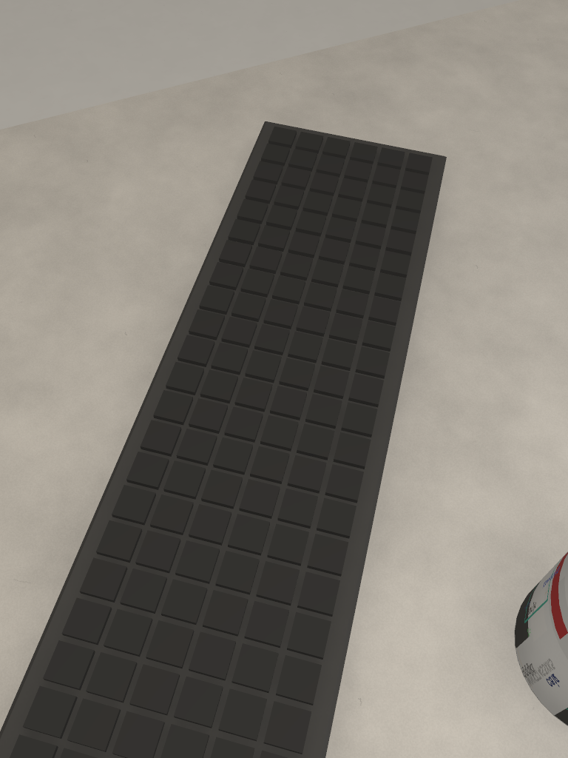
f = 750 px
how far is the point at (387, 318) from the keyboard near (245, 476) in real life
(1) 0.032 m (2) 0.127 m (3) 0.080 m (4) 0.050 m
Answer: 2
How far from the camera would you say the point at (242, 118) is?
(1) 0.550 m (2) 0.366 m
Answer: 1
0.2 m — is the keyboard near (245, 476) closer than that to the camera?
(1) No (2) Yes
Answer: 1
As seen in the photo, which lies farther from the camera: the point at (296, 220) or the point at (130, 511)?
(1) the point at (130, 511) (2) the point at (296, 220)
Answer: 2
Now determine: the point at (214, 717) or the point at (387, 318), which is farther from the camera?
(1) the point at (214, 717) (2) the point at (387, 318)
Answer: 2
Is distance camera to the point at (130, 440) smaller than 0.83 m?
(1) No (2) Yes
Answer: 2
